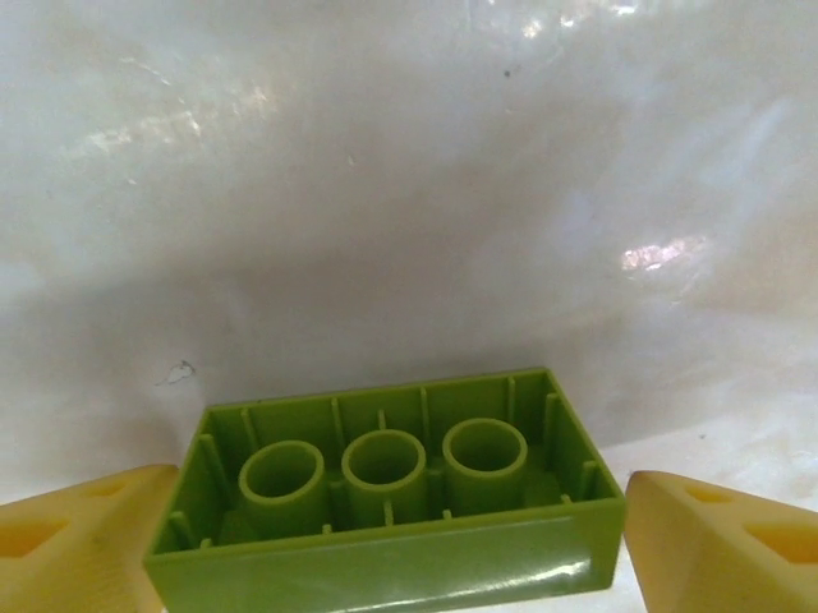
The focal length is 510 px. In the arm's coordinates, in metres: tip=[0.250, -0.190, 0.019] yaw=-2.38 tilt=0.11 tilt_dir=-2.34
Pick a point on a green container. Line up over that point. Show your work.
Green container: at (458, 492)
Going straight down, the gripper lands at: (404, 494)
Offset right in the image ≈ 0.007 m
Offset up in the image ≈ 0.013 m
Image right, in the arm's axes = (cos(yaw), sin(yaw)) = (cos(-2.38), sin(-2.38)) = (-0.724, -0.690)
Image up, in the arm's axes = (-sin(yaw), cos(yaw)) = (0.690, -0.724)
Move = offset right × image right + offset up × image up = 0.007 × (-0.724, -0.690) + 0.013 × (0.690, -0.724) = (0.004, -0.014) m
New position = tip + move = (0.250, -0.190) + (0.004, -0.014) = (0.254, -0.204) m
Distance to move = √(0.004² + (-0.014)²) = 0.015 m
Lined up before the move (within 0.02 m)? 0.015 < 0.02, so yes
